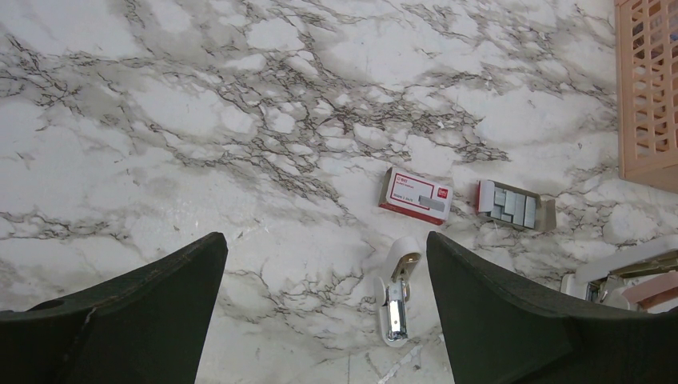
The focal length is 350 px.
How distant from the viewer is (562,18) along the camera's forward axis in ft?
1.491

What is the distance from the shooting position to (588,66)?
1.466 feet

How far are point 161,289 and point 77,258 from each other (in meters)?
0.256

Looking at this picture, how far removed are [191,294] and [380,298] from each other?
233 millimetres

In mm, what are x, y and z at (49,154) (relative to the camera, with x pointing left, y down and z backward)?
(252, -36, -295)

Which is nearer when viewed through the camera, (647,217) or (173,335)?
(173,335)

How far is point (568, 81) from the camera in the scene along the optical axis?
0.434 meters

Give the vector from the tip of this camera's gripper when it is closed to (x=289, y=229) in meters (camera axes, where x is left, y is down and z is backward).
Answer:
(0.042, 0.012, -0.176)

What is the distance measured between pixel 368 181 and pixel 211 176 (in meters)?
0.151

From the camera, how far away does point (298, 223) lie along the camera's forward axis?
32.8cm

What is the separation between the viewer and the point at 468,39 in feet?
1.359

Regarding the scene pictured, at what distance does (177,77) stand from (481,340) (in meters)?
0.345

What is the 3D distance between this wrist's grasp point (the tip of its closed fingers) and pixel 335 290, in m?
0.187

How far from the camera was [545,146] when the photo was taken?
0.407 meters

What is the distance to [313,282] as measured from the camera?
1.050 feet

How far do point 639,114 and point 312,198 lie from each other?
41.9 cm

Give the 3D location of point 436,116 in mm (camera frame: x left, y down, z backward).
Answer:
(-104, -88, -383)

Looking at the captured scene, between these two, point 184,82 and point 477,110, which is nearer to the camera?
point 184,82

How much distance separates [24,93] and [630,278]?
1.876ft

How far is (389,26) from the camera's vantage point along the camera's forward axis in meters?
0.394

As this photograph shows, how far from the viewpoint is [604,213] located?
406 millimetres

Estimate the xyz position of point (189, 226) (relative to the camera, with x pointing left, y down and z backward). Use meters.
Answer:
(0.135, 0.027, -0.307)

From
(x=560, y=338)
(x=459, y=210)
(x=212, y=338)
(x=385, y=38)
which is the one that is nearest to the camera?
(x=560, y=338)

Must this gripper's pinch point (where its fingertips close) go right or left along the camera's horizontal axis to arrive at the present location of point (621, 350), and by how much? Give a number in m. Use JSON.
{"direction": "right", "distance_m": 0.048}

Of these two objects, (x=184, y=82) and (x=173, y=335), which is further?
(x=184, y=82)

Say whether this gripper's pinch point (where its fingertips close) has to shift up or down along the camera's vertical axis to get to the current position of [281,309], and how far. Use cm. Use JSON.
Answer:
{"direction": "down", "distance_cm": 8.2}

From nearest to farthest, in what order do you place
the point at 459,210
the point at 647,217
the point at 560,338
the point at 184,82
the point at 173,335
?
1. the point at 560,338
2. the point at 173,335
3. the point at 184,82
4. the point at 459,210
5. the point at 647,217
